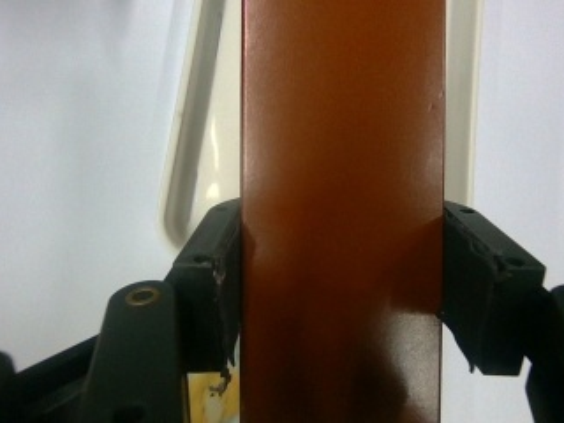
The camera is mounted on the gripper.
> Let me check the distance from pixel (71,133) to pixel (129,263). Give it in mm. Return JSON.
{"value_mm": 93}
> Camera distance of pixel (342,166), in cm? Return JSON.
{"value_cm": 8.8}
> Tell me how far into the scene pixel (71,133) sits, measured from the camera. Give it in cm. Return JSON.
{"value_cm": 25.3}
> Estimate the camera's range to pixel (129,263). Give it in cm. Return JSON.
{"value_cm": 25.4}
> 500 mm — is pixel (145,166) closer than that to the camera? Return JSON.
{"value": true}
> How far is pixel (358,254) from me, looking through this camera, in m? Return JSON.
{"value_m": 0.088}
